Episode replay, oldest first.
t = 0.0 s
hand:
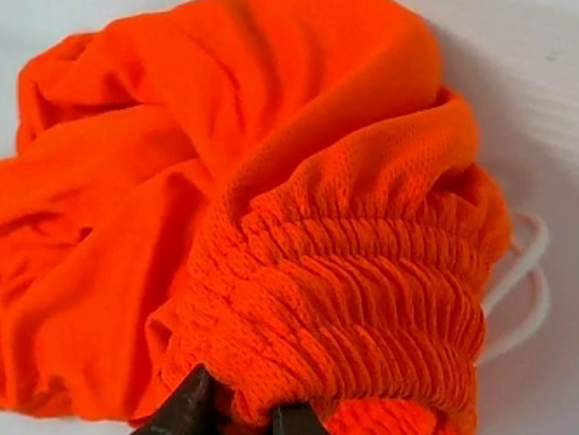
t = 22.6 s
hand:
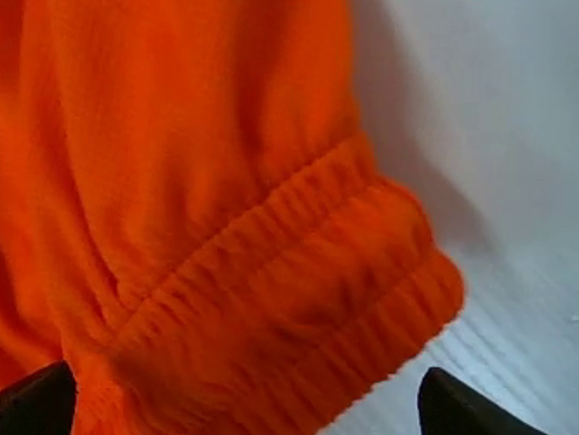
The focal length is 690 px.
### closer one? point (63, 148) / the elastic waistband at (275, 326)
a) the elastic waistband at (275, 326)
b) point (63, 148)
a

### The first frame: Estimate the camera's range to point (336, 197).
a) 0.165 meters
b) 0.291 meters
a

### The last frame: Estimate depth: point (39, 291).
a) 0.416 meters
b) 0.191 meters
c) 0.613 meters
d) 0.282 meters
b

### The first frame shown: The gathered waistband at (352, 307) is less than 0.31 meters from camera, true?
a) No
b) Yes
b

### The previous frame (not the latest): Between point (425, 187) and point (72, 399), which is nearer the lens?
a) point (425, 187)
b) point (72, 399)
a

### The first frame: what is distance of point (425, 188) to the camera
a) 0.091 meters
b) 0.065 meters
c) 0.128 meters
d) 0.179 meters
d

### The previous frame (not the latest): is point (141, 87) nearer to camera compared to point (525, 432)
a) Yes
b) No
b

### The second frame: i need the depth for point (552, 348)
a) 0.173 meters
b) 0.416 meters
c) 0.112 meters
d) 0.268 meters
a

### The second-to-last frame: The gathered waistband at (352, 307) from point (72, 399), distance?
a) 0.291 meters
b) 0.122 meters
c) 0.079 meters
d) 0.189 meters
a

